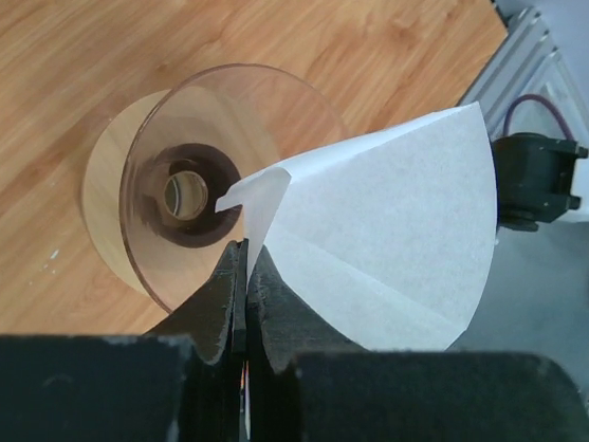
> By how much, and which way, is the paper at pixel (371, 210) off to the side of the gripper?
40 mm right.
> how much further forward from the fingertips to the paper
8 mm.
